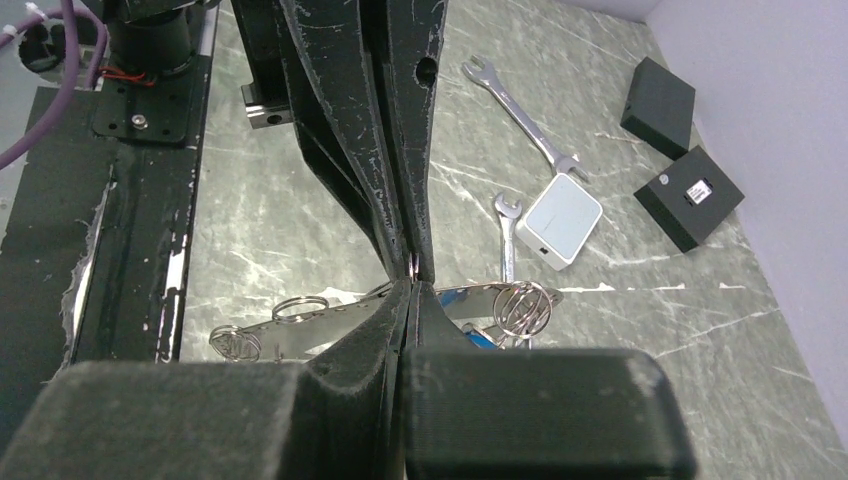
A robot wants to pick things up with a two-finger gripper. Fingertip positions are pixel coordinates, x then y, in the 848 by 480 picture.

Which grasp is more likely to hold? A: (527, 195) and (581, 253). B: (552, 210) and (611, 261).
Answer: A

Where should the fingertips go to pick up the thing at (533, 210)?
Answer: [[526, 195], [585, 247]]

